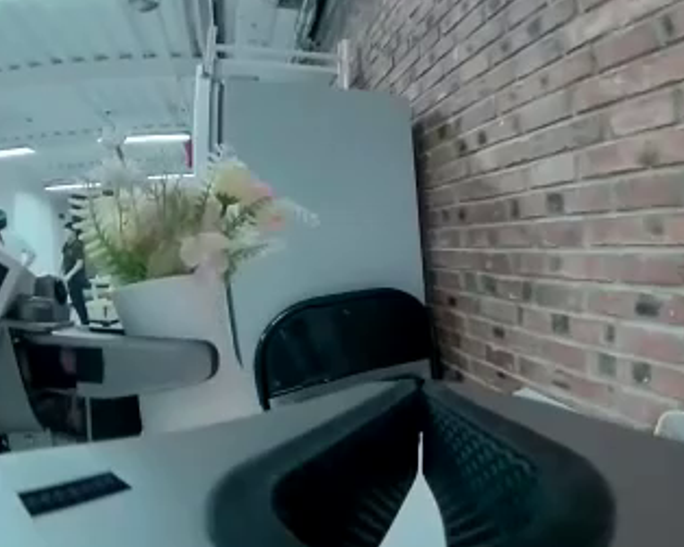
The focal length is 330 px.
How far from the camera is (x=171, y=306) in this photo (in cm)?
20.2

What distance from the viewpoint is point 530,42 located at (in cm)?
46.4

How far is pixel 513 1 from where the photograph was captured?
47.4 centimetres

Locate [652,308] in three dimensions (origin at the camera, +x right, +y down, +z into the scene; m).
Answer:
(0.447, 0.070, 0.353)

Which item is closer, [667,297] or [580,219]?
[667,297]

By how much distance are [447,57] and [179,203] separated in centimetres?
82.1

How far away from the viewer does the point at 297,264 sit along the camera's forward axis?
77.2cm

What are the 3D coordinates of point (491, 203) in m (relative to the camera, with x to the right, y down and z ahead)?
(0.331, -0.153, 0.670)

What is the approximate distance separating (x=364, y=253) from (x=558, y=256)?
1.488ft

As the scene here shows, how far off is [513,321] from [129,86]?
431.5 cm

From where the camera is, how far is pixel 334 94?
0.763 m

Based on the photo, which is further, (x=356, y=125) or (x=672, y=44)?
(x=356, y=125)

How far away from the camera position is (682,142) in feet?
0.859

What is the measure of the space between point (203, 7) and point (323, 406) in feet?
8.556

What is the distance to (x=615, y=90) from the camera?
1.101 feet

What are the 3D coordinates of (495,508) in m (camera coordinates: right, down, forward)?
(0.035, 0.062, 0.070)

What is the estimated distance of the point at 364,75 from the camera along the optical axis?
4.174ft

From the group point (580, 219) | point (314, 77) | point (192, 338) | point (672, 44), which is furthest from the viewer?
point (314, 77)

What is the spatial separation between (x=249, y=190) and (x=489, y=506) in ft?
0.758

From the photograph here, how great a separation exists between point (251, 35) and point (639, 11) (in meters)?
2.442

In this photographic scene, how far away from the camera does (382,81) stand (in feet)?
3.684

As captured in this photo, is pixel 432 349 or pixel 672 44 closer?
pixel 672 44

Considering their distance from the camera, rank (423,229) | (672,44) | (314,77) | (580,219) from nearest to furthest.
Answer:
(672,44) < (580,219) < (423,229) < (314,77)
